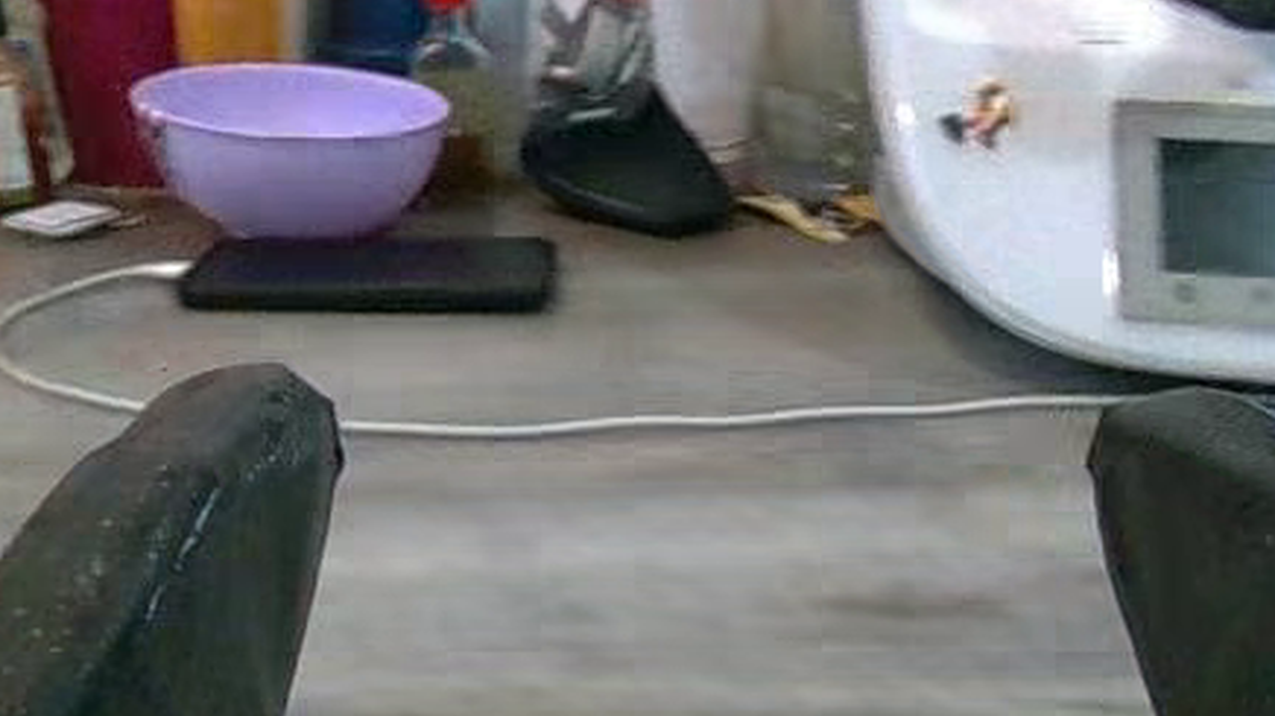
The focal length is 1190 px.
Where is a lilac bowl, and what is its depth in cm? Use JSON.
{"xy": [273, 147], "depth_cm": 49.2}
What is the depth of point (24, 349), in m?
0.434
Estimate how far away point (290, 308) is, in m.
0.479
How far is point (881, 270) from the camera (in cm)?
54.1
